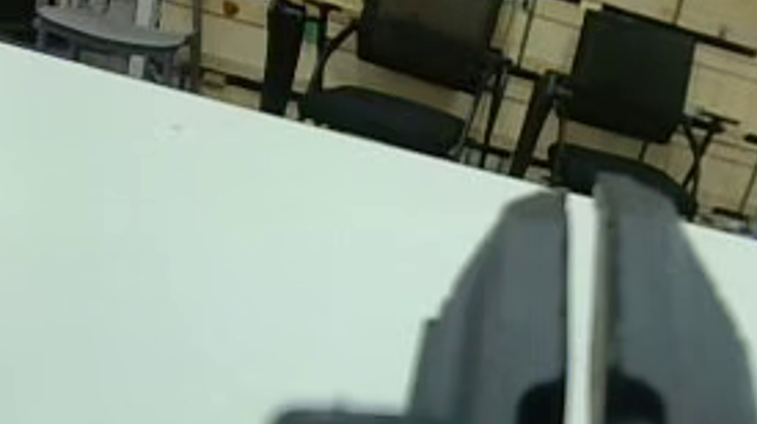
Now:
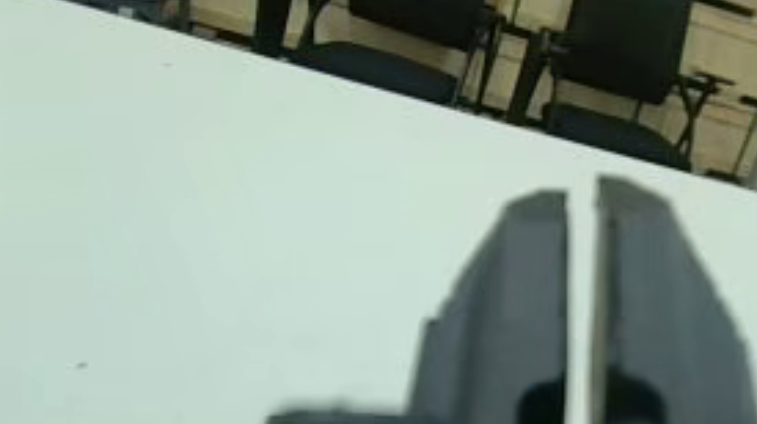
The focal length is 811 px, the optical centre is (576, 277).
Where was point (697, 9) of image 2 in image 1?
[701, 50]
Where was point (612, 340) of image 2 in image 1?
on the gripper
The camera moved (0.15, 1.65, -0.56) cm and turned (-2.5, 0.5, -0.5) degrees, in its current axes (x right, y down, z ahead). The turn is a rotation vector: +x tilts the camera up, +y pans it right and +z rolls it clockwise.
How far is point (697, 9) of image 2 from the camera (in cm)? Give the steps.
In image 1: (701, 50)
Lens distortion: small
Corrected for the turn = (701, 50) rotated by (2.5, -0.5, 0.5) degrees = (698, 13)
Disparity in y = 13 − 9 = 4 px, too small to triangulate
Depth by eye ≈ 292.2 cm
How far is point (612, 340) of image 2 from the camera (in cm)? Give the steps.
In image 1: it moves with the camera, so can't triangulate
Depth by eye ≈ 8.3 cm
